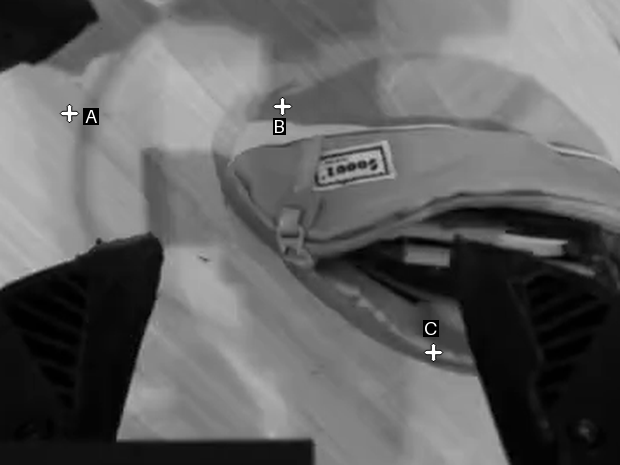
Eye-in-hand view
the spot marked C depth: 0.28 meters
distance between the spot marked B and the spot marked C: 0.15 meters
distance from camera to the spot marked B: 0.34 meters
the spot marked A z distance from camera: 0.33 meters
